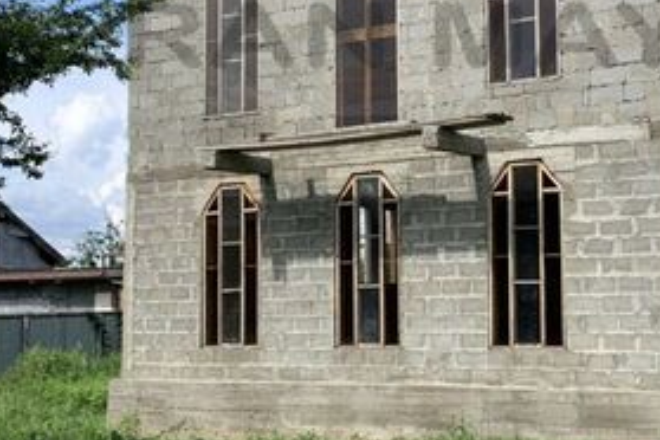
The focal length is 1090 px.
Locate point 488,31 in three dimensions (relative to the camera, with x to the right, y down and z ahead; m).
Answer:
(1.71, -2.04, 11.65)

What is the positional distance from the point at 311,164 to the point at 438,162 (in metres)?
1.77

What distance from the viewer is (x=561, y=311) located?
10877mm

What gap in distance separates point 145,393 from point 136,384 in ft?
0.63

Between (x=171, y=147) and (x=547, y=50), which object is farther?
(x=171, y=147)

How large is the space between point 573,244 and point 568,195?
511 millimetres

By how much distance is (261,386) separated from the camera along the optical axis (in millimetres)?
13035

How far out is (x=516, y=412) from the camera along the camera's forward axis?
10950 millimetres

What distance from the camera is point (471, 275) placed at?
451 inches

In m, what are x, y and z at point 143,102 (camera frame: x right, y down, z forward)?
(-2.35, -1.51, 14.43)

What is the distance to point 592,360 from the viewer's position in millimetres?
10597

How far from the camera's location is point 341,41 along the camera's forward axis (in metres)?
12.8

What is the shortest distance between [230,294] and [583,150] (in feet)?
16.1

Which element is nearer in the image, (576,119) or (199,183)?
(576,119)

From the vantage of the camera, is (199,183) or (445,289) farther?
(199,183)

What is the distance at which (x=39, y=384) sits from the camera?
1953 centimetres

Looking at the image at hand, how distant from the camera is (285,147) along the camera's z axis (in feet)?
40.4

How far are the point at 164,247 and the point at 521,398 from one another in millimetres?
5331

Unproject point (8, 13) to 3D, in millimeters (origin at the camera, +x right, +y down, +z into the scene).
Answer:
(-2213, -1452, 7983)

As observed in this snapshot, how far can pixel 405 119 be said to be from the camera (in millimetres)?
12113

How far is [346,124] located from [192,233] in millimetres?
2569
